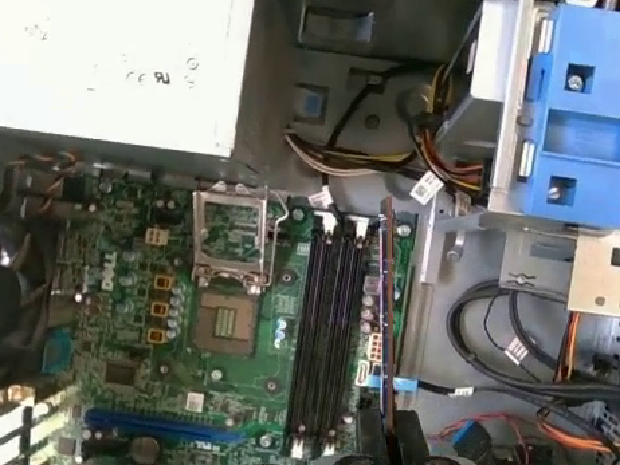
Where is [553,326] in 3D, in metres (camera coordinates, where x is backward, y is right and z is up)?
(-0.355, 0.170, -0.066)

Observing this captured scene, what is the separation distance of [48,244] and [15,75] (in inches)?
4.69

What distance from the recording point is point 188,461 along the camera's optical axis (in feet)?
1.203

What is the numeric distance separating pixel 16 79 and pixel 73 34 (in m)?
0.030

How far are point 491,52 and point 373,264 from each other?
0.576 ft

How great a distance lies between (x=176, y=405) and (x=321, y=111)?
0.743 feet

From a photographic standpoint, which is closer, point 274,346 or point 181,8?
point 181,8

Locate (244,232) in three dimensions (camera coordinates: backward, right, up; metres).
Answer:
(-0.365, -0.044, 0.000)

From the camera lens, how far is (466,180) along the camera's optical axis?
331 millimetres

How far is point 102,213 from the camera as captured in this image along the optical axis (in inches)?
14.70

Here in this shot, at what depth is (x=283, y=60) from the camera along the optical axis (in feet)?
1.010

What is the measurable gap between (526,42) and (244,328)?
246mm

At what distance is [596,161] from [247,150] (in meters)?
0.147

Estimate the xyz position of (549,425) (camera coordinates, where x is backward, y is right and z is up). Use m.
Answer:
(-0.320, 0.153, -0.123)

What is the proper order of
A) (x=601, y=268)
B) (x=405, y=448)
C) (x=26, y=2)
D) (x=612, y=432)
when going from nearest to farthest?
(x=405, y=448) → (x=601, y=268) → (x=26, y=2) → (x=612, y=432)

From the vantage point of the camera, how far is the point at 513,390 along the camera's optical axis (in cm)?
33.6

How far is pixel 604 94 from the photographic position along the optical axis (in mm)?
196

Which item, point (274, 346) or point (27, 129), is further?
point (274, 346)

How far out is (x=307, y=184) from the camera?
0.371 m

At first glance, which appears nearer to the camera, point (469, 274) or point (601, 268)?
point (601, 268)

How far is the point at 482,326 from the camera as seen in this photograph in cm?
36.4

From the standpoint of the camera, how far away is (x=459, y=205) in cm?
32.5

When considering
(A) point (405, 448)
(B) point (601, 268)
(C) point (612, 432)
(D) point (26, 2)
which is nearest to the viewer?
(A) point (405, 448)
